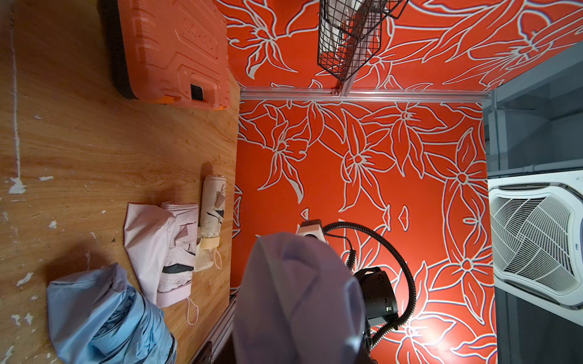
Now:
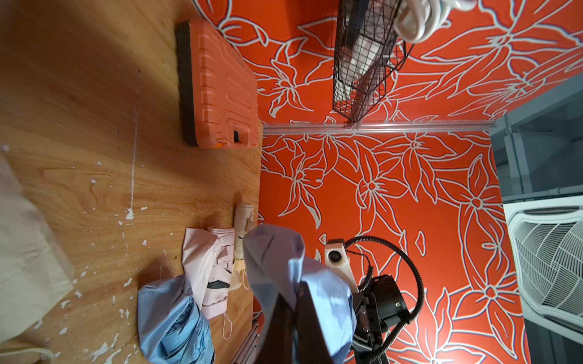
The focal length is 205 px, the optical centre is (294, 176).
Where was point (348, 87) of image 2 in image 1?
[336, 30]
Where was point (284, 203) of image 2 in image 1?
[264, 176]
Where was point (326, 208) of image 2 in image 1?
[309, 182]
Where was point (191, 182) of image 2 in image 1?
[133, 146]
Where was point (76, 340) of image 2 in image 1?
out of view
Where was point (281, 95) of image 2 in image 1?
[259, 49]
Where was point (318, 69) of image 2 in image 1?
[302, 14]
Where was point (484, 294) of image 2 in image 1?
[460, 266]
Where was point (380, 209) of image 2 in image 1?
[365, 183]
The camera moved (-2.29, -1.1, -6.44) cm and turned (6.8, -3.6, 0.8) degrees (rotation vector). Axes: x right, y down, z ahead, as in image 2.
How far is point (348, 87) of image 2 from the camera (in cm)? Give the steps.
Same point in image 1: (336, 30)
Lens distortion: small, but non-square pixels can throw off triangulation
Estimated depth: about 40.5 cm
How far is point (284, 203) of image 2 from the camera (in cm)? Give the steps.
Same point in image 1: (264, 176)
Lens distortion: small
With the camera's turn undone = (264, 176) rotated by (-6.8, 3.6, -0.8) degrees = (277, 201)
Disparity in x = 277 - 284 = -7 px, too small to triangulate
Estimated depth: about 87.2 cm
